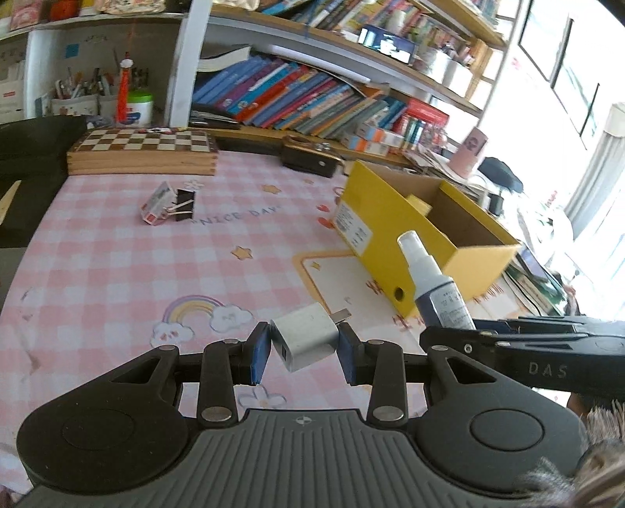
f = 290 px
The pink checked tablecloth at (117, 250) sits 30.2 cm from the camera.
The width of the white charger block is 3.2 cm.
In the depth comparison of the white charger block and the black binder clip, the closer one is the white charger block.
